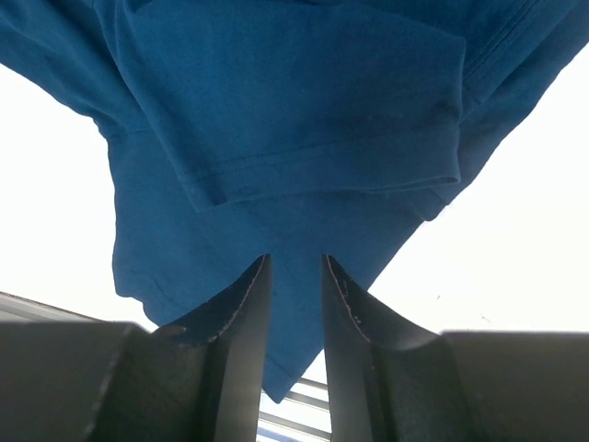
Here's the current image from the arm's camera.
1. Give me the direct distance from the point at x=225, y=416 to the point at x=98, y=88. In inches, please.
8.6 inches.
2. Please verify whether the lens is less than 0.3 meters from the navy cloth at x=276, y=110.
Yes.
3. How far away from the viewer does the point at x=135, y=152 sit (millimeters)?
228 millimeters.
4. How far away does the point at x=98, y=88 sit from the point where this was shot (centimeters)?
21.6 centimeters.
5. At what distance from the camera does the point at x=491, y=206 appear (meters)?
0.187 meters.
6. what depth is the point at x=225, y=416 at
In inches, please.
2.7 inches.
